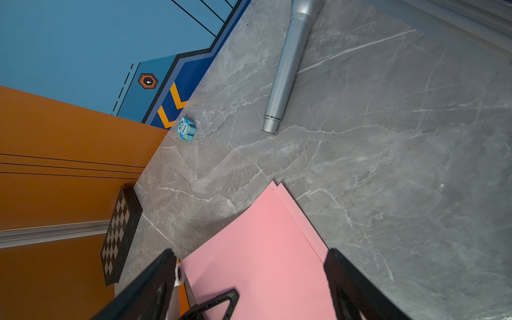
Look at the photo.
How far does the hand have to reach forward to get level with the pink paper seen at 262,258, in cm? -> About 14.1 cm.
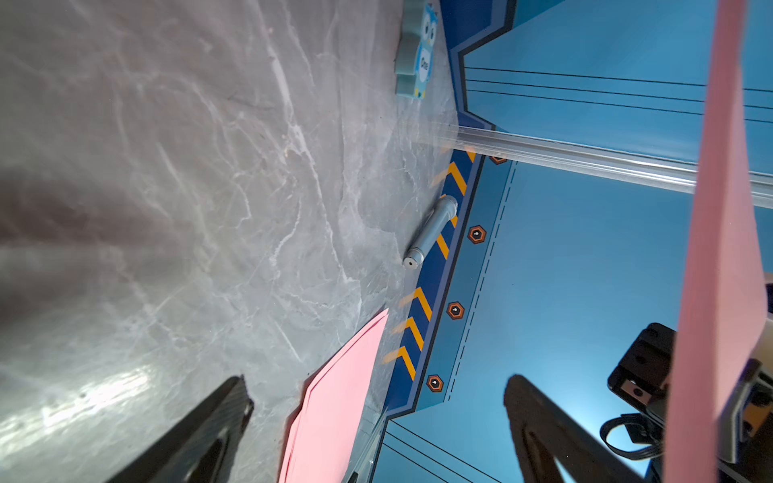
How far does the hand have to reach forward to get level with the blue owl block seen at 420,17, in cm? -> About 21.8 cm.
